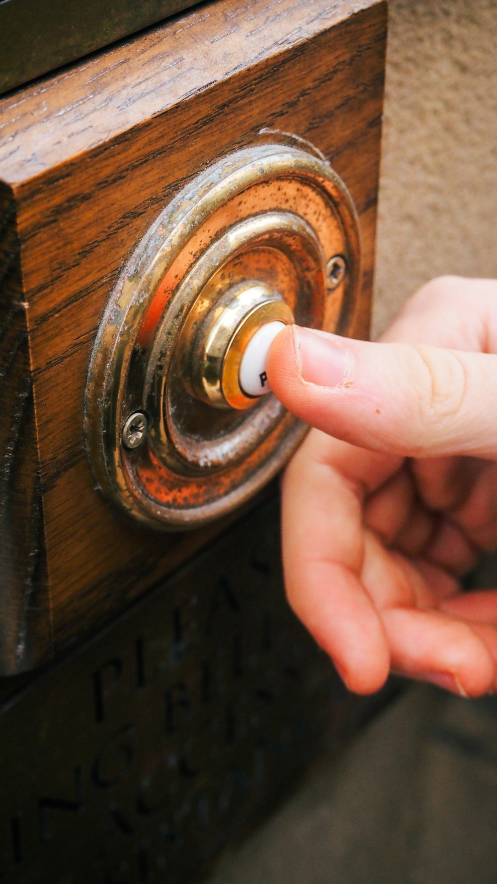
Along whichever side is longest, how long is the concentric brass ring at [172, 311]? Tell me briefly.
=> close to 2.9 inches
